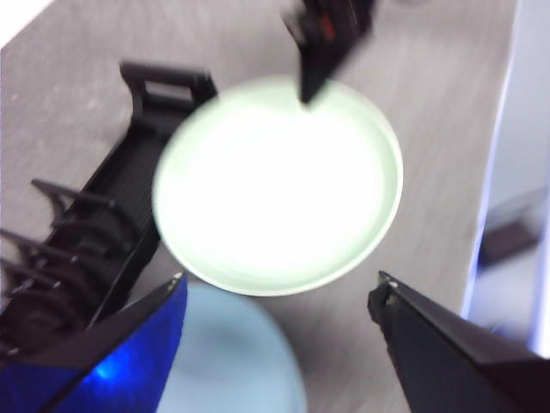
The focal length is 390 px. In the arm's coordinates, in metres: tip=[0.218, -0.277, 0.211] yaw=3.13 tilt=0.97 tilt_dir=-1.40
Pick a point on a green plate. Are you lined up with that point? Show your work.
Green plate: pixel (278, 191)
Going straight down, the gripper lands at: (352, 385)
Offset right in the image ≈ -0.039 m
Offset up in the image ≈ 0.139 m
Image right, in the arm's axes = (cos(yaw), sin(yaw)) = (cos(3.13), sin(3.13)) = (-1.000, 0.012)
Image up, in the arm's axes = (-sin(yaw), cos(yaw)) = (-0.012, -1.000)
Move = offset right * image right + offset up * image up = -0.039 * (-1.000, 0.012) + 0.139 * (-0.012, -1.000) = (0.037, -0.139) m
New position = tip + move = (0.218, -0.277) + (0.037, -0.139) = (0.255, -0.416) m
Distance to move = sqrt(0.037^2 + (-0.139)^2) = 0.144 m
Lined up (within 0.02 m)? 0.144 >= 0.02, so no
